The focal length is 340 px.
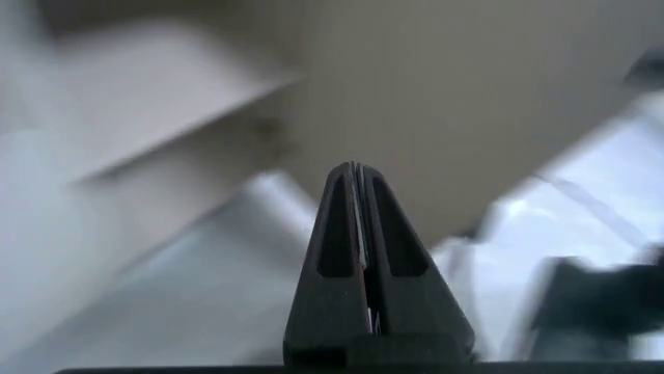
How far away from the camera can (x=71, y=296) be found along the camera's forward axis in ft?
1.727

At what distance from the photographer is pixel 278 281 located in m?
0.799

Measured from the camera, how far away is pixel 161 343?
2.177 feet

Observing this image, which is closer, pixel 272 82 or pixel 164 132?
pixel 164 132

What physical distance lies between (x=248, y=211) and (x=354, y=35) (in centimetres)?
51.0

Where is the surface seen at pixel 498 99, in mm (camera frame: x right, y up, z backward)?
(221, 120, -444)

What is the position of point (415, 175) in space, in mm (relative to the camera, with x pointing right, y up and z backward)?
(149, 27, -599)

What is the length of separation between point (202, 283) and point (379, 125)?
0.507 metres

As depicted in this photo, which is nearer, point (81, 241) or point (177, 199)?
point (81, 241)

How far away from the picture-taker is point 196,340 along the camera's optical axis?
687mm

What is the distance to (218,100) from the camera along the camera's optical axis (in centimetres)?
52.7

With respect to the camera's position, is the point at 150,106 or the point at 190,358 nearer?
the point at 150,106

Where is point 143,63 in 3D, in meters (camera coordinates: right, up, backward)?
(-0.289, 0.194, -0.515)

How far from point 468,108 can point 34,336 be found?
2.441 ft

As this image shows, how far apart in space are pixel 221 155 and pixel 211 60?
0.274 metres

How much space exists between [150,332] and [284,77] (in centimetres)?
56.3

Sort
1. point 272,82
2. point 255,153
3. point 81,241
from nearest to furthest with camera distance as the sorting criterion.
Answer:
point 81,241 < point 272,82 < point 255,153

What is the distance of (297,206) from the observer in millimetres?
909

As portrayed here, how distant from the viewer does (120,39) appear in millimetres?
525

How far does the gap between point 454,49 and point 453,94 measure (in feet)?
0.204

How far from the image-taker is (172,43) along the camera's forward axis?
560 mm

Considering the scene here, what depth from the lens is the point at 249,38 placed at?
63.4cm

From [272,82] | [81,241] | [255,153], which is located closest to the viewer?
[81,241]
